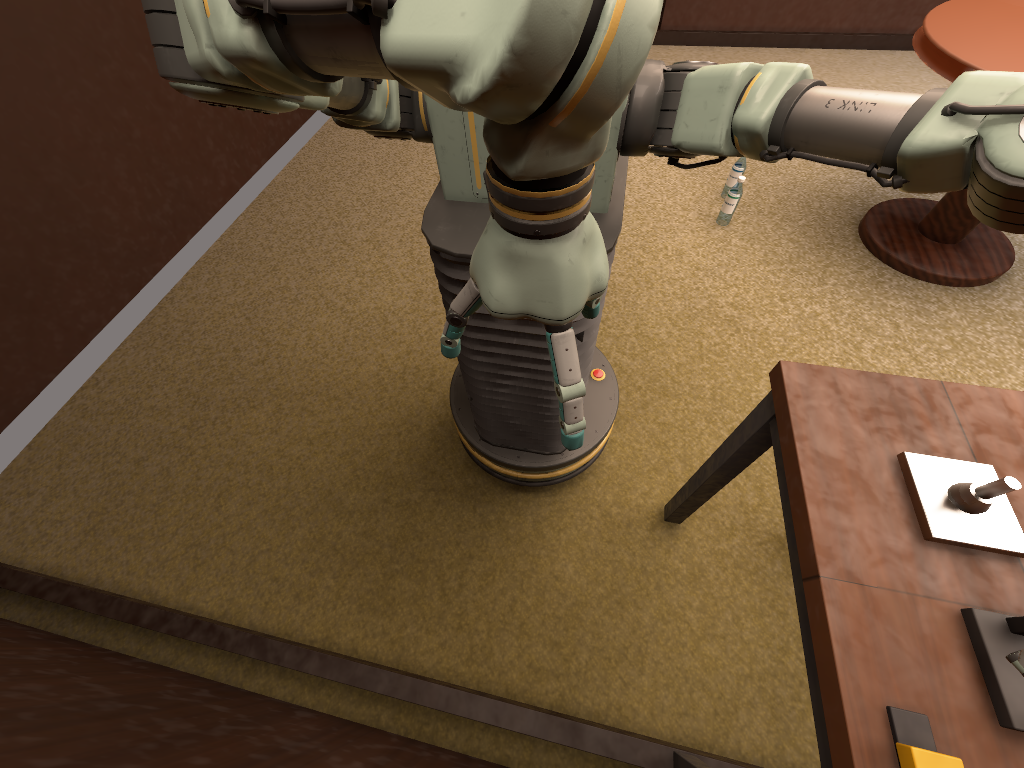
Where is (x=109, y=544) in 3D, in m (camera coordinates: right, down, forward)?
(-1.331, 0.531, 1.337)

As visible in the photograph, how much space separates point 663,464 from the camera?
4.600 feet

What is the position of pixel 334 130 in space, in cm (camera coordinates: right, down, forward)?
(-124.9, -178.4, 284.6)

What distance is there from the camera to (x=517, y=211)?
215mm

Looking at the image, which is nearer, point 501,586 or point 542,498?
point 501,586

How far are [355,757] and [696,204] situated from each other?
257.4cm

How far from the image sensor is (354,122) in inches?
20.90

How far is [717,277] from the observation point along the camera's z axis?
188.6 cm

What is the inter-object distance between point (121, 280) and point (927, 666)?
2.865 meters

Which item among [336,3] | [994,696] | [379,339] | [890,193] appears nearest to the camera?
[336,3]

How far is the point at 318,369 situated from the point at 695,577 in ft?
5.180

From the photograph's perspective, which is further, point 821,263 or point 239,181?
point 239,181

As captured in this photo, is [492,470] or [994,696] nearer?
[994,696]

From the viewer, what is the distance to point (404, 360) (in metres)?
1.701

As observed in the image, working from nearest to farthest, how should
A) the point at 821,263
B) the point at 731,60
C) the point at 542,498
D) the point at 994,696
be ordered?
the point at 994,696, the point at 542,498, the point at 821,263, the point at 731,60

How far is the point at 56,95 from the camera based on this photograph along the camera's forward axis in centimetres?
160.6

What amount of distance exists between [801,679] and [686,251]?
1.709 metres

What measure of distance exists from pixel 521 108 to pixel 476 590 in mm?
1284

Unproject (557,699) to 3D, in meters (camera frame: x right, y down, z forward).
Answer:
(0.120, 0.830, 1.064)

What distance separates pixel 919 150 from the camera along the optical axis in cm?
34.2

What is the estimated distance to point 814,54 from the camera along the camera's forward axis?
10.430 feet

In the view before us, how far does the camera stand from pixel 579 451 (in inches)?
46.36

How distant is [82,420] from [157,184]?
121.3 cm
